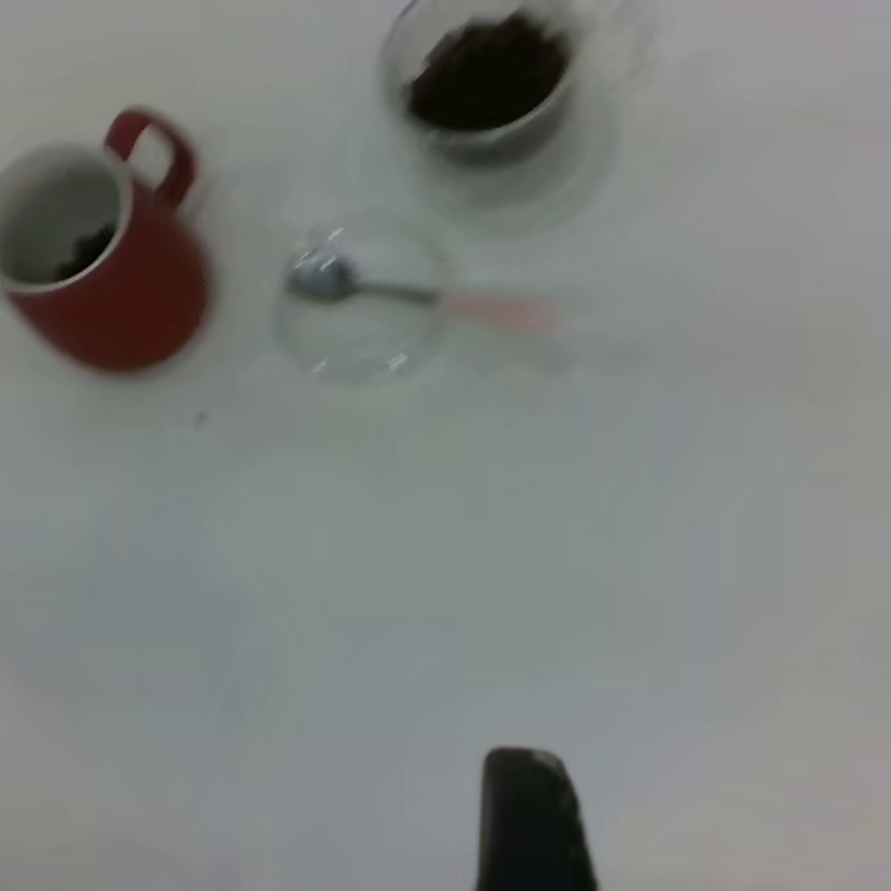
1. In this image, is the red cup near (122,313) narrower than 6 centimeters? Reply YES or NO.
NO.
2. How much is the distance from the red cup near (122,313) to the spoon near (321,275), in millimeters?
97 millimeters.
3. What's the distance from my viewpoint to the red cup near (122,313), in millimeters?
565 millimeters.
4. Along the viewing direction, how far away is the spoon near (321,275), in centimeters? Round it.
59 centimeters.
